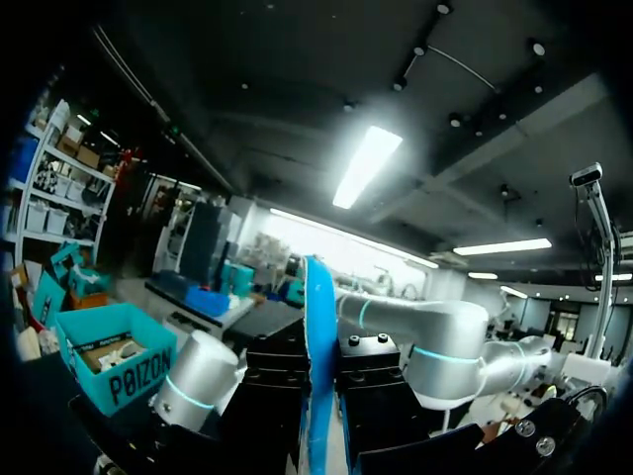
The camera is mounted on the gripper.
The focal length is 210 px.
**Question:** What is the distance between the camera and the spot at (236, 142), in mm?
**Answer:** Maybe 3462 mm.

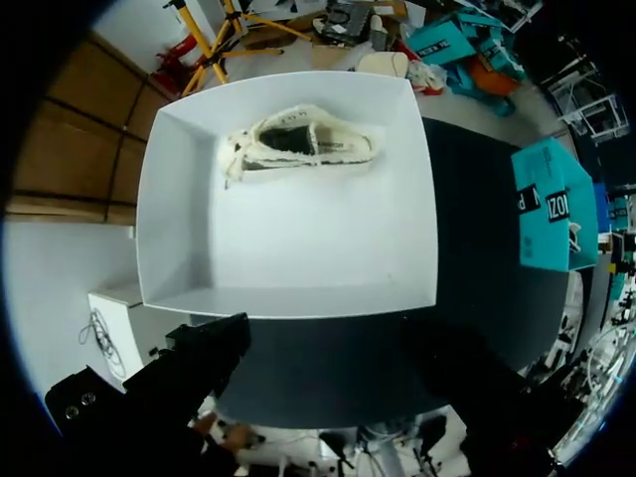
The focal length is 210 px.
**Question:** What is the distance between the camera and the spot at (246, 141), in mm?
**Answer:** Maybe 271 mm.

